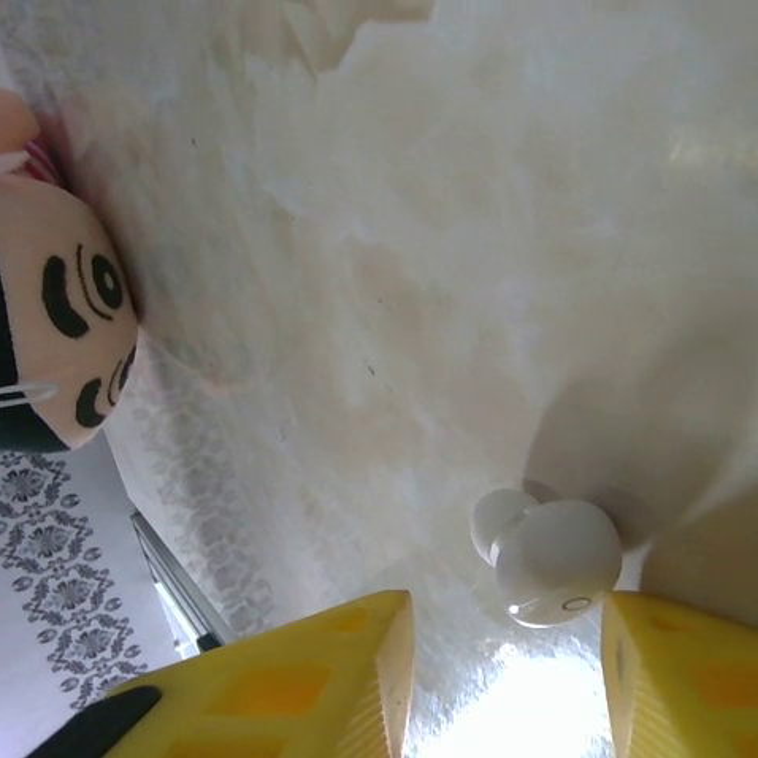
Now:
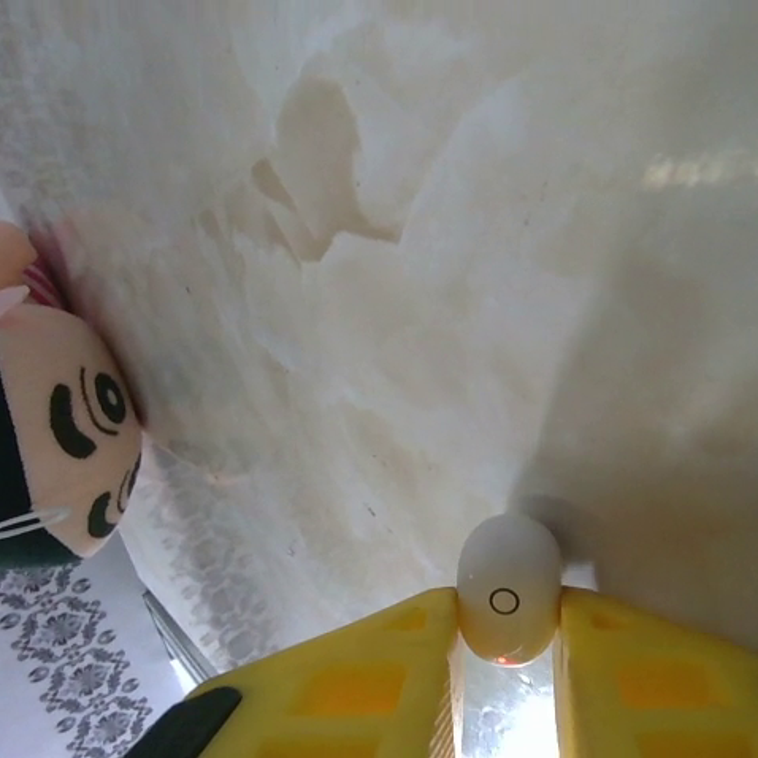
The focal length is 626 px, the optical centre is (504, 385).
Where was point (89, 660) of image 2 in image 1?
[74, 575]
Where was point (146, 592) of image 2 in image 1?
[135, 513]
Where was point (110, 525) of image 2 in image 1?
[99, 416]
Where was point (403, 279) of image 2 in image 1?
[431, 65]
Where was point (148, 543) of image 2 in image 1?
[140, 463]
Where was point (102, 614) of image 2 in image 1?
[89, 531]
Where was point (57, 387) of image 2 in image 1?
[52, 259]
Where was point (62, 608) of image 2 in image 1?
[50, 521]
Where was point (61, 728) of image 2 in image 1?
[42, 639]
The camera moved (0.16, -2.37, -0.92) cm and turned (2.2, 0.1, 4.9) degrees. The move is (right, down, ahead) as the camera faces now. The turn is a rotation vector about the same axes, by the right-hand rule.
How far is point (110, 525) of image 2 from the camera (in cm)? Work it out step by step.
Match in image 1: (99, 416)
Lens distortion: small
Without the rotation = (99, 416) rotated by (-2.2, -0.1, -4.9) degrees = (101, 475)
Disparity in y = 475 - 525 = -50 px
Pixels from centre = 475 - 385 = 90 px
Depth = (focal length · move down - pixels from centre · move ahead) / disparity = (626 · (-2.37) - 90 · (-0.92)) / (-50) = (-1483.62 - (-82.8)) / (-50) = -1400.82 / (-50) = 28.0 cm
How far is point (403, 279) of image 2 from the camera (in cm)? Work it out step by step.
Match in image 1: (431, 65)
Lens distortion: small
Without the rotation = (431, 65) rotated by (-2.2, -0.1, -4.9) degrees = (406, 102)
Disparity in y = 102 - 279 = -177 px
Pixels from centre = 102 - 385 = -283 px
Depth = (focal length · move down - pixels from centre · move ahead) / disparity = (626 · (-2.37) - (-283) · (-0.92)) / (-177) = (-1483.62 - 260.36) / (-177) = -1743.98 / (-177) = 9.9 cm
